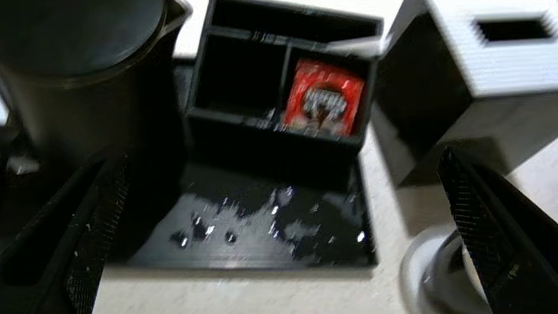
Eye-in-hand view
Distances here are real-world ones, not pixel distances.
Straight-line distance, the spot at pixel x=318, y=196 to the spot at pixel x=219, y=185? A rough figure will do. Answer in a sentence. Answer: As the crow flies, the spot at pixel x=318, y=196 to the spot at pixel x=219, y=185 is 10 cm.
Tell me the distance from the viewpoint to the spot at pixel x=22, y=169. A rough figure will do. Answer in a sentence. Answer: The spot at pixel x=22, y=169 appears at a camera distance of 38 cm.
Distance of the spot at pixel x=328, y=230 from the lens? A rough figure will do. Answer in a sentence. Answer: In this image, the depth of the spot at pixel x=328, y=230 is roughly 40 cm.
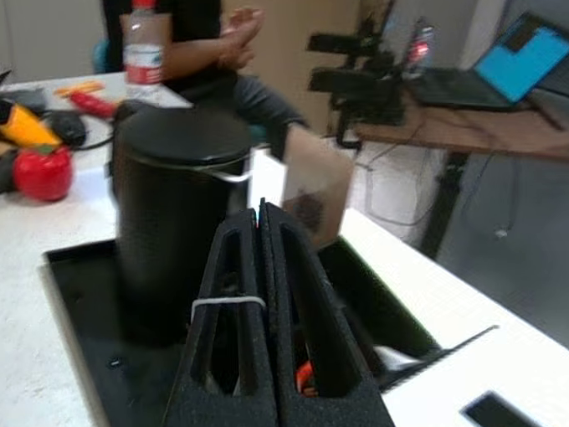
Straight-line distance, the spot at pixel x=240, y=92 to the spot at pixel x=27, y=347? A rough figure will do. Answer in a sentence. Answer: As the crow flies, the spot at pixel x=240, y=92 to the spot at pixel x=27, y=347 is 114 cm.
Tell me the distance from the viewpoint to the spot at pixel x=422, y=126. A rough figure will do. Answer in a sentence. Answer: The spot at pixel x=422, y=126 appears at a camera distance of 120 cm.
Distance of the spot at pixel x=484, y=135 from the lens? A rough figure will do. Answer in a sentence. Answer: In this image, the depth of the spot at pixel x=484, y=135 is roughly 119 cm.
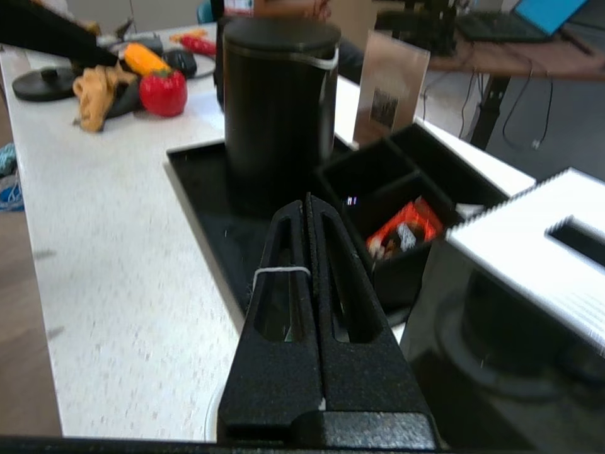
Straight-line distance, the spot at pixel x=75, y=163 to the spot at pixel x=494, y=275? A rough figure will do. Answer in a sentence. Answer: As the crow flies, the spot at pixel x=75, y=163 to the spot at pixel x=494, y=275 is 58 cm.
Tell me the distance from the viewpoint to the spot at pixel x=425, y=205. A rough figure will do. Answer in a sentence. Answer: The spot at pixel x=425, y=205 appears at a camera distance of 37 cm.
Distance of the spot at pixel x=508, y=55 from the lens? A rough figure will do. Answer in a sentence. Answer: In this image, the depth of the spot at pixel x=508, y=55 is roughly 107 cm.
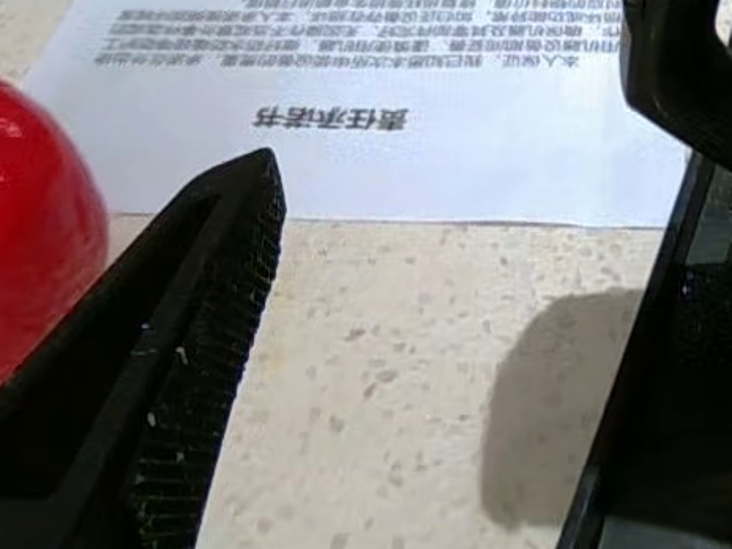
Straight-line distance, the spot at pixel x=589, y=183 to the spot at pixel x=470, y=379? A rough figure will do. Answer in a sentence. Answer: As the crow flies, the spot at pixel x=589, y=183 to the spot at pixel x=470, y=379 is 7 cm.
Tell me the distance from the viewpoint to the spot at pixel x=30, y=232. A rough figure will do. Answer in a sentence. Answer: The spot at pixel x=30, y=232 appears at a camera distance of 24 cm.
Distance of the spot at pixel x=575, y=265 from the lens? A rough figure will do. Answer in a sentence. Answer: In this image, the depth of the spot at pixel x=575, y=265 is roughly 26 cm.
